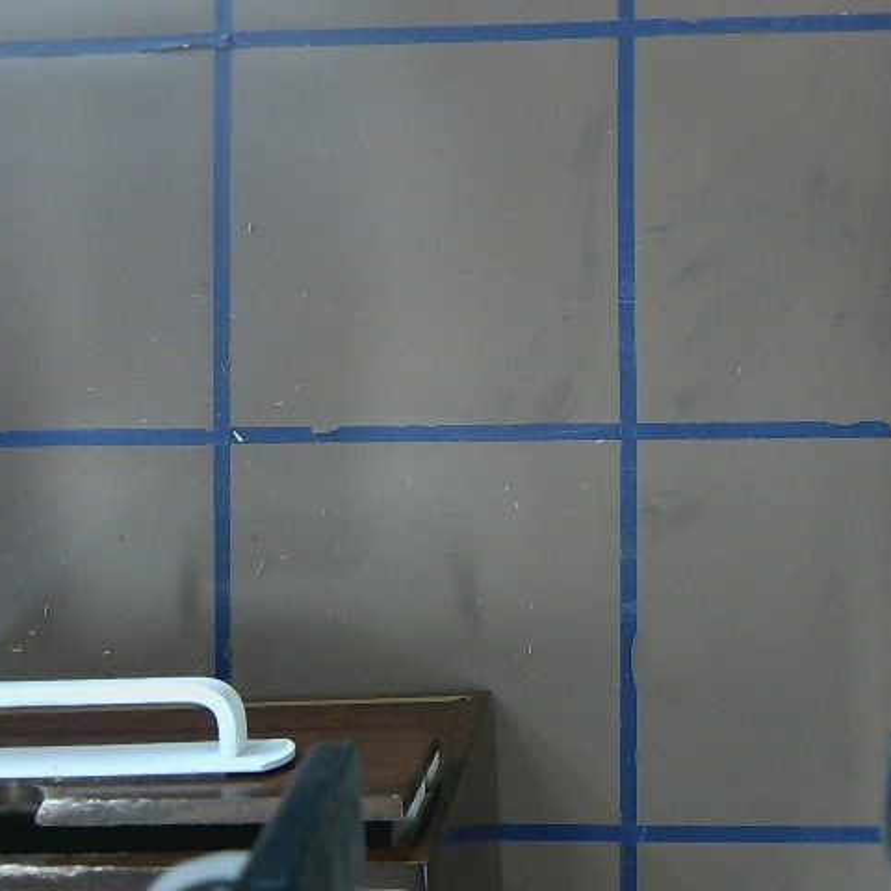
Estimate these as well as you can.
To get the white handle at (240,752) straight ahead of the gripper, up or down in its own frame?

down

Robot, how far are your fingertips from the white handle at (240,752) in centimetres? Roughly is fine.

29 centimeters

